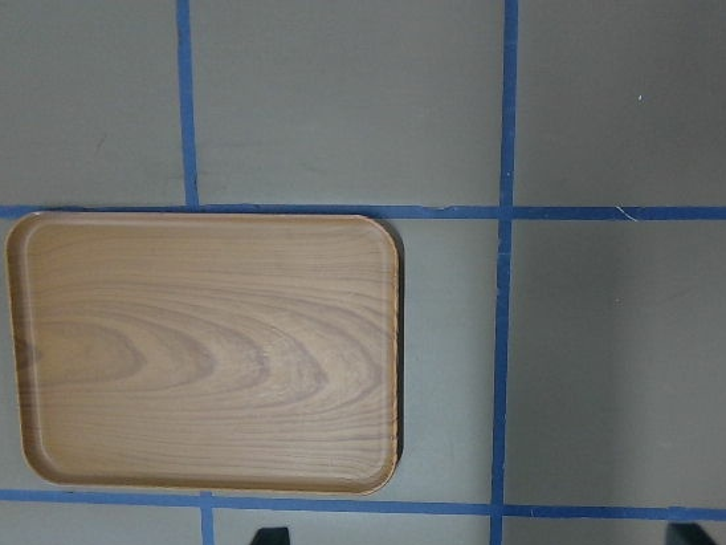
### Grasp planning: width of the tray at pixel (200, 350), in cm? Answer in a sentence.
It's about 31.0 cm across.

